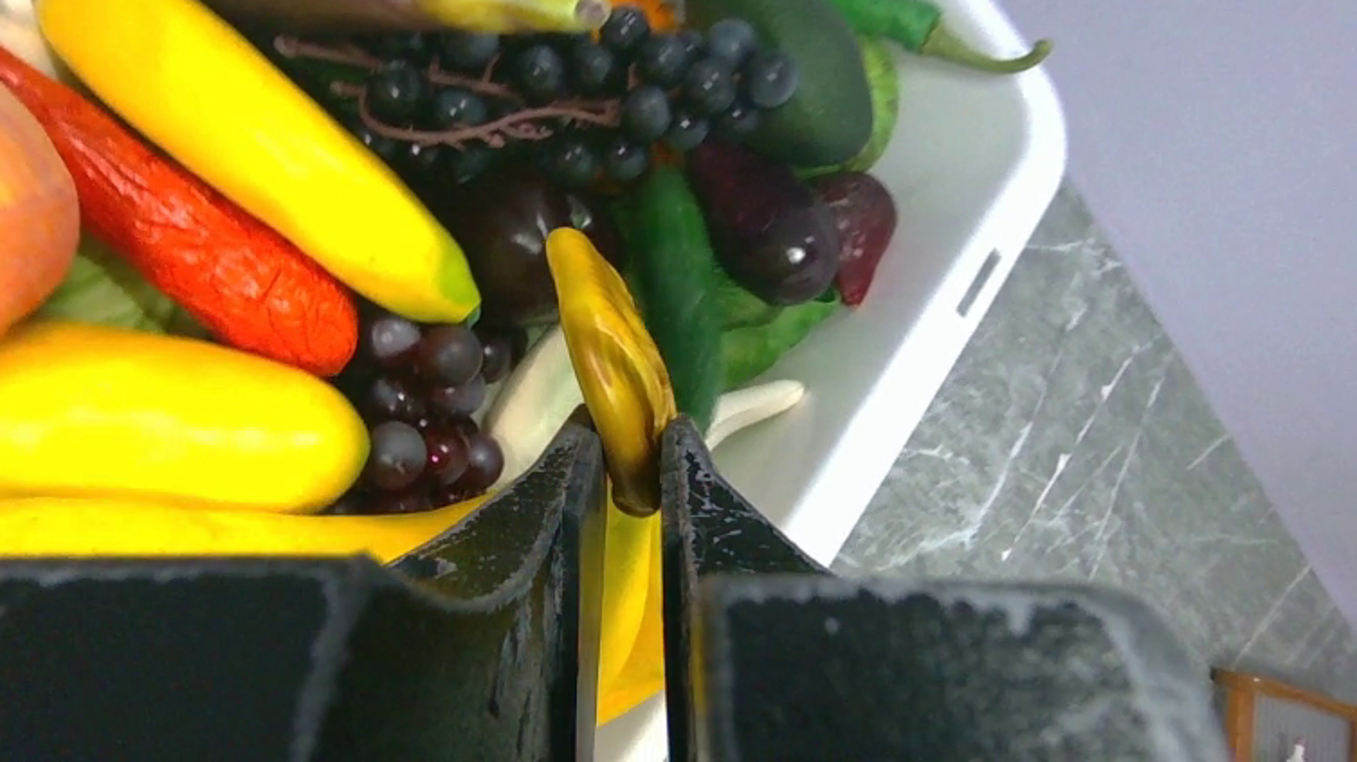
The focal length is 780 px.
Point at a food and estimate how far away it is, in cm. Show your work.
Pixel: (81, 411)
Endpoints: (138, 332), (138, 498)
Size in pixels = 498 − 332 = 166 px
Actual size ≈ 3.9 cm
Distance = focal length × actual size / size in pixels = 780 × 3.9 / 166 = 18.3 cm
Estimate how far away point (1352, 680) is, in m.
0.661
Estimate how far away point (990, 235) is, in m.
0.315
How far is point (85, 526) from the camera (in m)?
0.165
